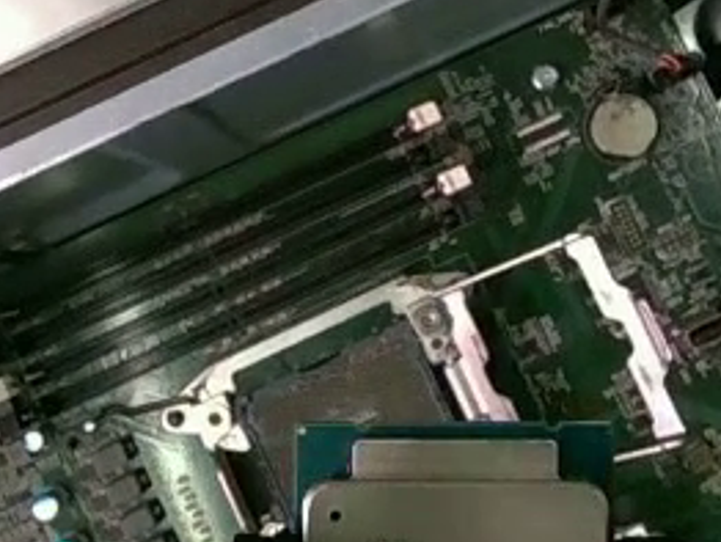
What's the distance to the spot at (628, 149) from the camera position (centimeters)?
32.4 cm
please estimate depth for the spot at (683, 86)
Answer in centimeters.
32.9 cm
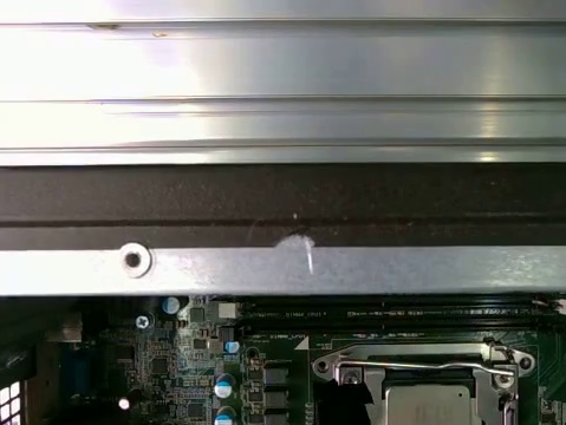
What's the distance to the spot at (96, 276) from the camera position (centimeters)?
6.8 cm
please estimate depth for the spot at (327, 151)
Answer in centimeters.
24.4 cm
